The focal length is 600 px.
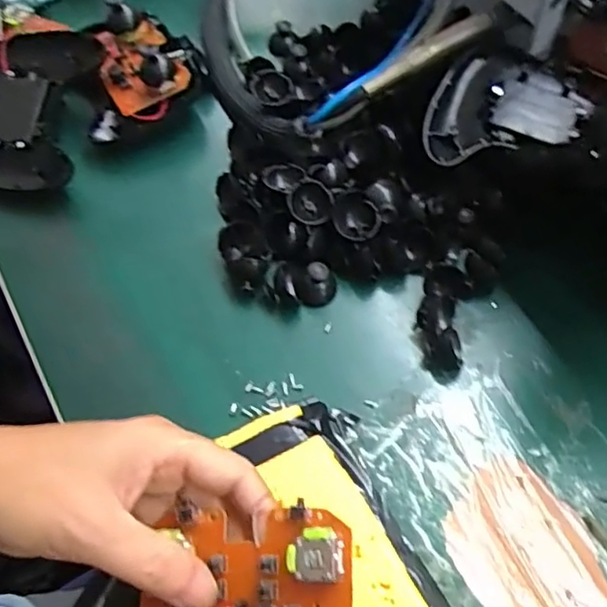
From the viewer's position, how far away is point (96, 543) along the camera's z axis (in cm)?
21.4

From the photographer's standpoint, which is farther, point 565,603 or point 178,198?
point 178,198

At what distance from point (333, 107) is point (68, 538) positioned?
0.314 meters

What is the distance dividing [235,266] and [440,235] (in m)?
0.133

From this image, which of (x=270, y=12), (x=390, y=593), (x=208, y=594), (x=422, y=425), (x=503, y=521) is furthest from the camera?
(x=270, y=12)

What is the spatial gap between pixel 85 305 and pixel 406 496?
0.789 ft

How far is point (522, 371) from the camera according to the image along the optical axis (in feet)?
1.163

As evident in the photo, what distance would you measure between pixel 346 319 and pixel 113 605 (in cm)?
20.3

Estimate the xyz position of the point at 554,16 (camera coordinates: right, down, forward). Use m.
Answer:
(0.157, -0.176, 0.379)

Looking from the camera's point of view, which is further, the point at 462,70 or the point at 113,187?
the point at 113,187

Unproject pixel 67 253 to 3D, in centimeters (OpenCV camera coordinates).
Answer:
(-15.7, -3.1, 43.4)

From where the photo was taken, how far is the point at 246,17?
1.995 feet

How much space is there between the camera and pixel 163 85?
0.459m

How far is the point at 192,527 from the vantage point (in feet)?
0.828

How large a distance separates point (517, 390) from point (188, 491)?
203 millimetres

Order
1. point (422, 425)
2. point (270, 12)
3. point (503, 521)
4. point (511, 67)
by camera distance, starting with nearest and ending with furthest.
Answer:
point (503, 521)
point (422, 425)
point (511, 67)
point (270, 12)

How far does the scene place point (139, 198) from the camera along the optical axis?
46.0 cm

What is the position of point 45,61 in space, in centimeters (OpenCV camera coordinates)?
(-17.8, -16.6, 47.0)

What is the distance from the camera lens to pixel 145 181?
469 millimetres

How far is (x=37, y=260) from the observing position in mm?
430

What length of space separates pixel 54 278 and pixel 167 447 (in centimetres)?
22.3

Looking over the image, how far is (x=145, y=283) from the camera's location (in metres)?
0.417

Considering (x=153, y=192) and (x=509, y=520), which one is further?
(x=153, y=192)
